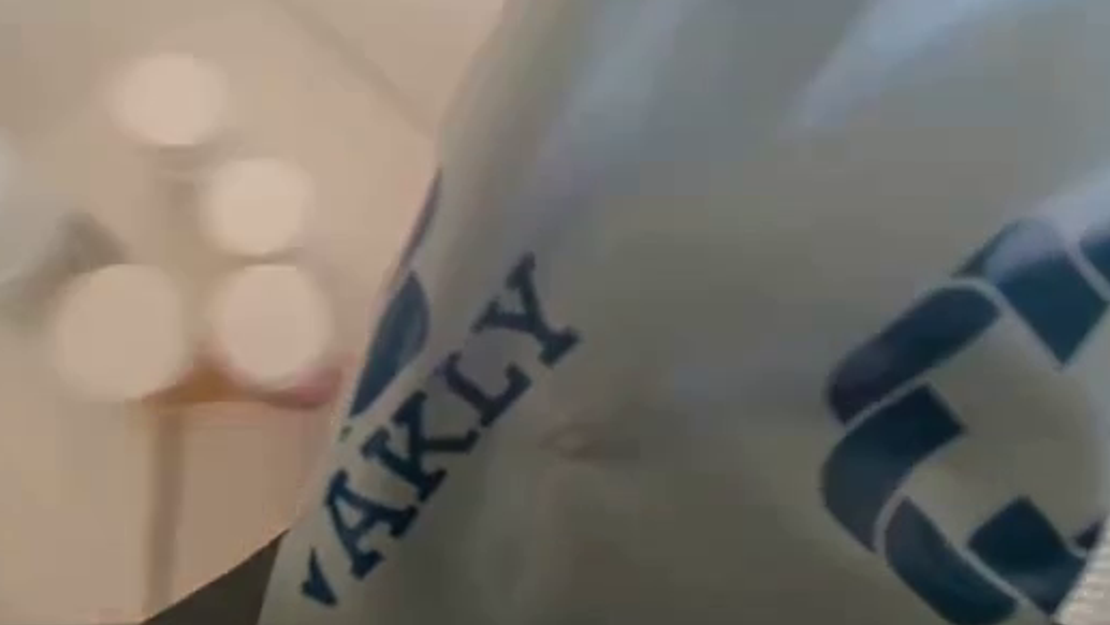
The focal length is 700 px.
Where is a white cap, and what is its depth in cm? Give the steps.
Pixel: (121, 342)
Opposite edges: (52, 349), (186, 319)
Apparent span = √((186 − 52)² + (349 − 319)²) = 137 px
Actual span ≈ 4.5 cm
Depth = focal length × actual span ÷ apparent span = 700 × 4.5 ÷ 137 = 23.0 cm
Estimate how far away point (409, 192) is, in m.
0.323
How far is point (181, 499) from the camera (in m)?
0.288
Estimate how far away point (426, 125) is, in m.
0.326
